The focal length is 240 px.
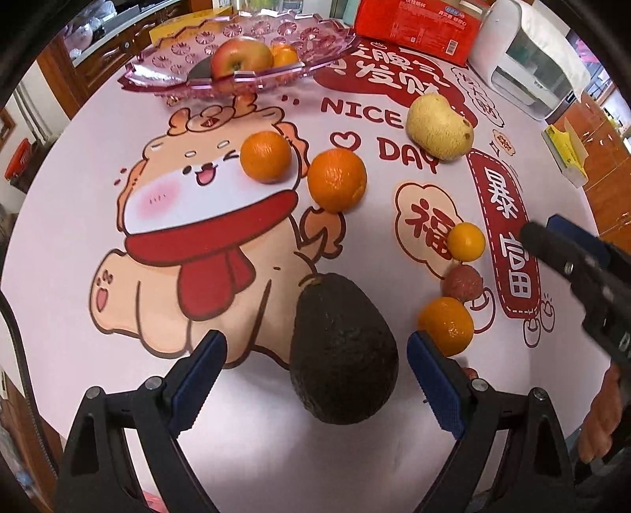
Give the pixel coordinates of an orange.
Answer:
(284, 55)

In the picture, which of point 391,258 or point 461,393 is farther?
point 391,258

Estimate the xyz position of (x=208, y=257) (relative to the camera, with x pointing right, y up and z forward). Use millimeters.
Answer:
(-74, 7, 160)

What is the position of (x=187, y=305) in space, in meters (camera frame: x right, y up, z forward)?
(-0.087, -0.026, 0.149)

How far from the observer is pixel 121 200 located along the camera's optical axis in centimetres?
16.5

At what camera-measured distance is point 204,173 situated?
180mm

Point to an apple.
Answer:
[240, 57]

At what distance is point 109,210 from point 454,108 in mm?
453

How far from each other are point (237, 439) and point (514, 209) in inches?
14.10

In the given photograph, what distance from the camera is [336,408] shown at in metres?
0.092

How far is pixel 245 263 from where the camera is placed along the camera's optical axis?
0.530 ft

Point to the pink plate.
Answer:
[165,66]

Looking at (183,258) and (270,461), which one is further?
(183,258)

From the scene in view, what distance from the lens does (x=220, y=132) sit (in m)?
0.195

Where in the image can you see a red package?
(417, 23)

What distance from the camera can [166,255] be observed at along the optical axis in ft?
0.514

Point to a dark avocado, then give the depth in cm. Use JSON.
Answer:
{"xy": [343, 351], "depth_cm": 9.7}

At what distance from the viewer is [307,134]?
0.665ft

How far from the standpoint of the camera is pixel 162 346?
0.138 m

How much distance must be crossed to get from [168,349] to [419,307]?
182mm

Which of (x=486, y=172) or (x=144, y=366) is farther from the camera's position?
(x=486, y=172)

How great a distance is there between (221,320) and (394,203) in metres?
0.160

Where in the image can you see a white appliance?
[524, 71]
